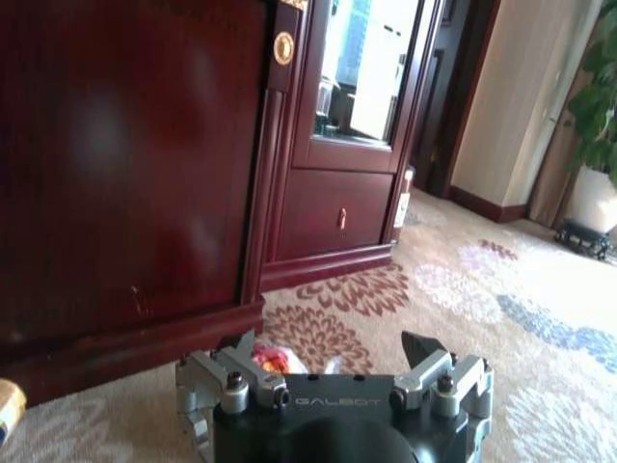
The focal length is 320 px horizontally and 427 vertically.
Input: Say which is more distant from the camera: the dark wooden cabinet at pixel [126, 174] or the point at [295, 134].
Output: point at [295, 134]
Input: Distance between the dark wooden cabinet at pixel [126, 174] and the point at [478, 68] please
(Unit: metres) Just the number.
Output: 2.457
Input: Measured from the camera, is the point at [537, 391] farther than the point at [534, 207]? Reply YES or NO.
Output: NO.
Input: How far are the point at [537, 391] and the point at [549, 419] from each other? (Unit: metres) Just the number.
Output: 0.081
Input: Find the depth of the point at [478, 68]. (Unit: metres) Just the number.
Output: 2.262
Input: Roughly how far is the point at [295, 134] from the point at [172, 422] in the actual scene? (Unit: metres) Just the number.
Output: 0.562
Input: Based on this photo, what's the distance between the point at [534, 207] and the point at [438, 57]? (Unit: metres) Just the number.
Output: 1.262
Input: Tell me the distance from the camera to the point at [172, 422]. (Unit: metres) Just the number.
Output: 0.536
